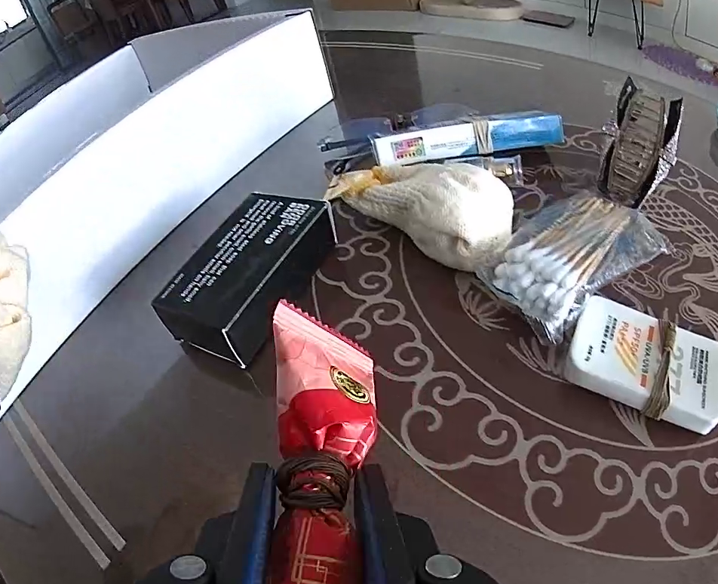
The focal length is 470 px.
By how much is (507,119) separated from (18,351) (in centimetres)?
32.0

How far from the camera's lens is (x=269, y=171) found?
37.6 cm

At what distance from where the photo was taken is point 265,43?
357 mm

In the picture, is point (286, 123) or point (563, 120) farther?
point (286, 123)

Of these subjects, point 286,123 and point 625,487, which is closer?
point 625,487

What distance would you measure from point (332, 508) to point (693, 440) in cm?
18.4

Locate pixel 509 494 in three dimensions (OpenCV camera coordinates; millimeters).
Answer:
(66, 83, 176)

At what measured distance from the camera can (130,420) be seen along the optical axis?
0.759 feet

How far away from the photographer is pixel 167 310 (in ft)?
0.766

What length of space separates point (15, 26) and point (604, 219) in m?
6.108

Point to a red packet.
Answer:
(322, 476)

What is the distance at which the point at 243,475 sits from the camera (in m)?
0.200

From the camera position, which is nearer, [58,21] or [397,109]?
[397,109]

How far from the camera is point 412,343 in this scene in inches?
9.28

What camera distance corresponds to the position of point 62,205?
256 millimetres

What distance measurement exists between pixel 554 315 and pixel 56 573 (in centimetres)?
28.6

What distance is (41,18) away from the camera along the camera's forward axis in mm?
3687

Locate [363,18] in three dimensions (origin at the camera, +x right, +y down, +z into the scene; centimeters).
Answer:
(7.3, -171.3, 253.7)
